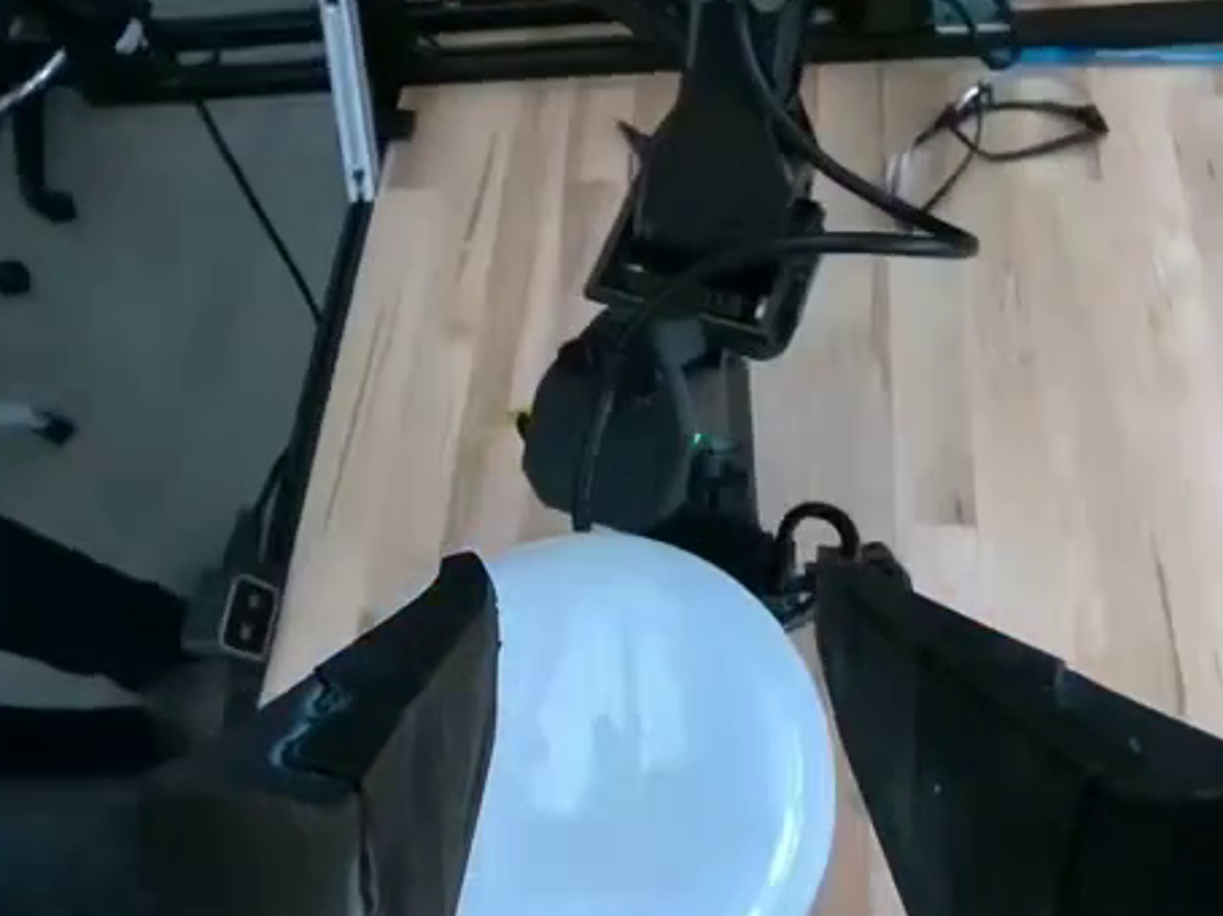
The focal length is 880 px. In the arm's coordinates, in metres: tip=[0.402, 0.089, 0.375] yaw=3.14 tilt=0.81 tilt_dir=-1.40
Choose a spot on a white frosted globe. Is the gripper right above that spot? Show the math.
White frosted globe: at (634, 766)
Going straight down, the gripper lands at: (745, 787)
Gap right in the picture ≈ -0.015 m
Gap up in the picture ≈ -0.014 m, ignoring height (the point only appears above the landing spot because of the viewpoint)
Picture right, in the arm's axes = (cos(yaw), sin(yaw)) = (cos(3.14), sin(3.14)) = (-1.000, 0.002)
Picture up, in the arm's axes = (-sin(yaw), cos(yaw)) = (-0.002, -1.000)
Move = gap right × picture right + gap up × picture up = -0.015 × (-1.000, 0.002) + (-0.014) × (-0.002, -1.000) = (0.015, 0.014) m
New position = tip + move = (0.402, 0.089) + (0.015, 0.014) = (0.417, 0.103) m
Length of the move = √(0.015² + 0.014²) = 0.021 m
Lined up (within 0.02 m)? 0.021 ≥ 0.02, so no
